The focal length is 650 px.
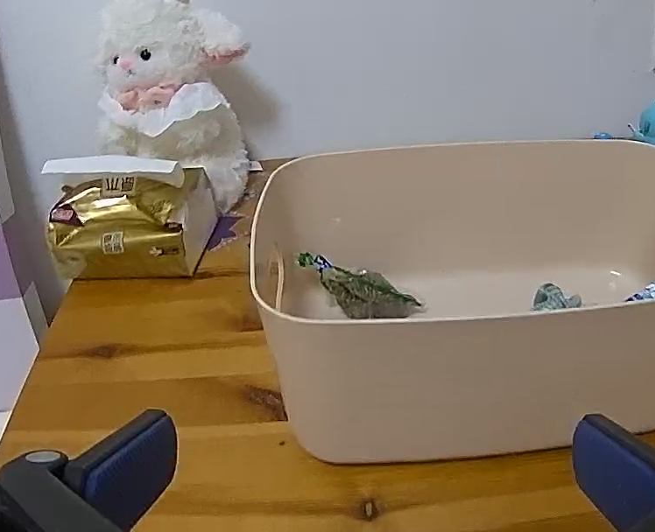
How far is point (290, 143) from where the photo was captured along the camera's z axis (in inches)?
29.53

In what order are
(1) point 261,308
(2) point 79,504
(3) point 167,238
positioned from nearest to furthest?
(2) point 79,504 → (1) point 261,308 → (3) point 167,238

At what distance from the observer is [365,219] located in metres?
0.478

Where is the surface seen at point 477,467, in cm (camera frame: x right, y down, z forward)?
(8.5, 11.6, 35.6)

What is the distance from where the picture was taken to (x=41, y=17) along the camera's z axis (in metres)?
0.649

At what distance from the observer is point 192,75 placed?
604 millimetres

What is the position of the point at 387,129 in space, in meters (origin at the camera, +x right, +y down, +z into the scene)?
(0.068, -0.157, 0.746)

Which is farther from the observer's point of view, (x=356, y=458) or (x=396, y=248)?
(x=396, y=248)

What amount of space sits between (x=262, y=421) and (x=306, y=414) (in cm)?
7.8

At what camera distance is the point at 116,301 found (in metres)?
0.535

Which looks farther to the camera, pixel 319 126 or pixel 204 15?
pixel 319 126

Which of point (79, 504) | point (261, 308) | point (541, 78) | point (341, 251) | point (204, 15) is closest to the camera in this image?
point (79, 504)

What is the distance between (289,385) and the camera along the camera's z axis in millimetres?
330

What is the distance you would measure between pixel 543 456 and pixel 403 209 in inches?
8.08

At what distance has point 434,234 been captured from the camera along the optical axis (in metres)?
0.485

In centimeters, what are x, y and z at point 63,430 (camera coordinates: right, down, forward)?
(-18.0, 11.0, 41.0)

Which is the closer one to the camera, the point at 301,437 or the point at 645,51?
the point at 301,437

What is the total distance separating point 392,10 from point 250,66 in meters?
0.168

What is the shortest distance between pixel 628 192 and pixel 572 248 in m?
0.063

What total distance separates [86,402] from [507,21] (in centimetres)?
57.8

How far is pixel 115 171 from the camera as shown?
1.714 ft

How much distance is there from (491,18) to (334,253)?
37.1cm

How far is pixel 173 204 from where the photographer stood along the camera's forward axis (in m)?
0.546
